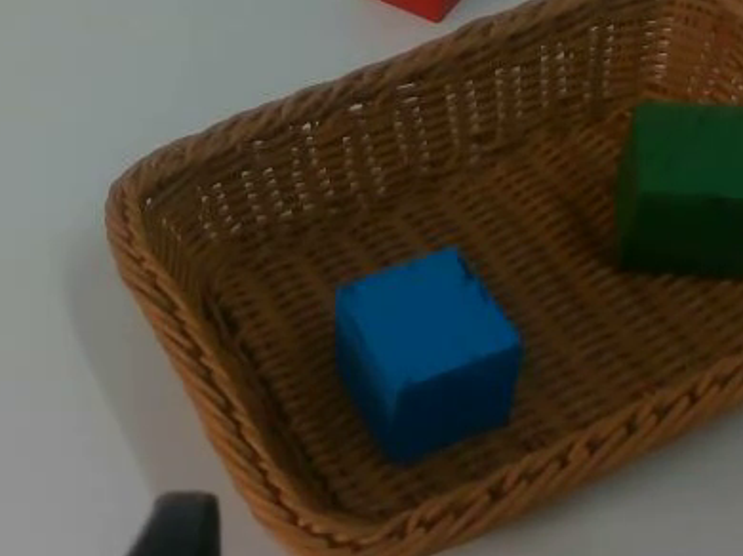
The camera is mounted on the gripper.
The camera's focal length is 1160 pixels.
If detections are sorted by top-left-origin y in descending order, which comes first, the blue cube at 427,347 or the green cube at 694,181? the blue cube
A lid slides in horizontally and hides the blue cube at 427,347 only after hiding the green cube at 694,181. From which side of the image does it enter: right or left? right
Is it accurate to tell a viewer of this photo that the green cube at 694,181 sits on the left side of the blue cube at 427,347? no
Going from the top of the image toward the bottom, which do you get to later: the blue cube at 427,347 or the green cube at 694,181? the blue cube
